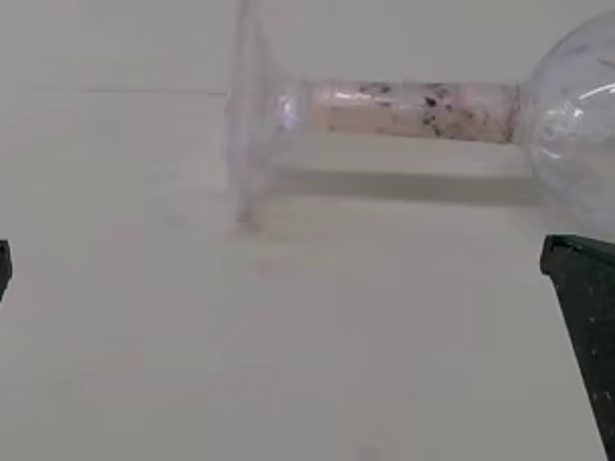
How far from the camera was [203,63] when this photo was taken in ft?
1.054

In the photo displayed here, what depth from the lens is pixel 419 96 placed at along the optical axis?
9.71 inches

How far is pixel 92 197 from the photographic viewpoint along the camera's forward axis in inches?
9.68

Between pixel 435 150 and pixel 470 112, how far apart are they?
2.6 centimetres

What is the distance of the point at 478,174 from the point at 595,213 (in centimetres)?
3.6

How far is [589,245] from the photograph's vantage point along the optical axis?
3.95 inches

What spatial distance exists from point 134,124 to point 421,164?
0.101 m

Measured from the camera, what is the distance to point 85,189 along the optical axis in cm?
24.9

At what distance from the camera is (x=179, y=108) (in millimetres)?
290

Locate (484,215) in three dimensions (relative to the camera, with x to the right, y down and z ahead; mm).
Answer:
(51, -5, 243)

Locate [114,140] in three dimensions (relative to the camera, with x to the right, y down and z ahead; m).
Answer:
(-0.067, -0.031, 0.271)

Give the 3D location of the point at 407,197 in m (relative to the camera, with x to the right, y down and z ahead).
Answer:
(0.030, -0.011, 0.251)

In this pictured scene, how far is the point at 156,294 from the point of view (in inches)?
8.39

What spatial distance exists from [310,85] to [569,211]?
8.6 cm

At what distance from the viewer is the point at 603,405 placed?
0.309 ft

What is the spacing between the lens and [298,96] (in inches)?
10.22
